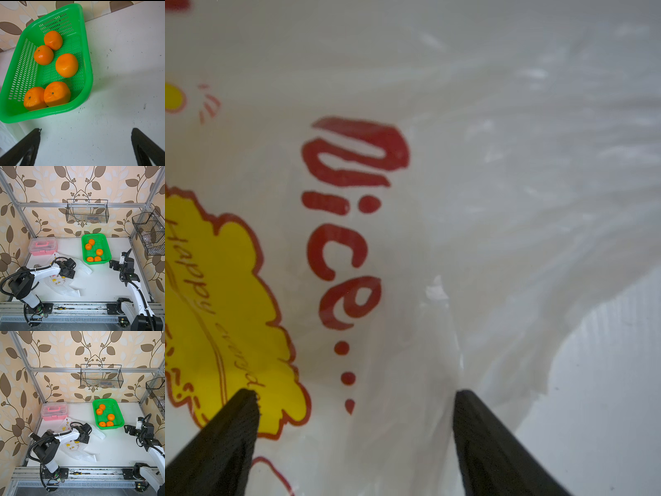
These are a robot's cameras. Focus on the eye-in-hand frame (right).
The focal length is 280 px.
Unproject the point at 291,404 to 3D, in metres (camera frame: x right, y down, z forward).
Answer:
(-0.053, 0.064, 0.113)

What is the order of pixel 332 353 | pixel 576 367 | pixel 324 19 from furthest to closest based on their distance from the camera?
pixel 576 367
pixel 332 353
pixel 324 19

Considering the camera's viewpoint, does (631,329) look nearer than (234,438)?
No

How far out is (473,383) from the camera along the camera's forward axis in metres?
0.126

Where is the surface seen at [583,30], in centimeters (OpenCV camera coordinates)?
(5.4, -6.8, 10.5)

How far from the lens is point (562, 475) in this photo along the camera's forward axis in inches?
5.80

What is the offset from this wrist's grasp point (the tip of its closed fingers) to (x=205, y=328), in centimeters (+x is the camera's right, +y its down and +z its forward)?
(-6.5, -1.9, 0.5)

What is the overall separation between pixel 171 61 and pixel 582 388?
201mm

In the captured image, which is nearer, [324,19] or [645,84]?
[324,19]

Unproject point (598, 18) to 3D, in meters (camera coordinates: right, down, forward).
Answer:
(0.059, -0.071, 0.105)

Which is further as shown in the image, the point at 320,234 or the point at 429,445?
the point at 429,445

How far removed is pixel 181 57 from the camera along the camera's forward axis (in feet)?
0.262

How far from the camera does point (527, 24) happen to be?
10.1 cm

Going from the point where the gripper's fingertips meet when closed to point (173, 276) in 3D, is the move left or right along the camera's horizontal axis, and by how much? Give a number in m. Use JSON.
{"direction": "left", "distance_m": 0.073}

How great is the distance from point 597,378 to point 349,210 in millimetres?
127

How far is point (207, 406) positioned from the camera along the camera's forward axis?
107 mm

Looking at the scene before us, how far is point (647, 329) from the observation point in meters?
0.137

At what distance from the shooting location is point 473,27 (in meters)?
0.098

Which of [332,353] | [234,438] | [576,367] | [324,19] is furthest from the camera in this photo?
[576,367]

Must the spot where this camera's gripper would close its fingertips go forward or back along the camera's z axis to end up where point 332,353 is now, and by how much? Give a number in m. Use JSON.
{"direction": "forward", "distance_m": 0.019}

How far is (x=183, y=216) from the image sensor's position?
0.287 ft

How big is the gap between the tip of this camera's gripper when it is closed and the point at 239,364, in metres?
0.056

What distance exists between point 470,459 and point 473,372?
40 mm

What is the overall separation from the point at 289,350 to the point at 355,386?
0.032 metres

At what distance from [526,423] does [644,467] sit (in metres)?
0.063

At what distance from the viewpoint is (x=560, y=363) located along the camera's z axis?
5.26 inches

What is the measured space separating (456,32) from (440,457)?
157 millimetres
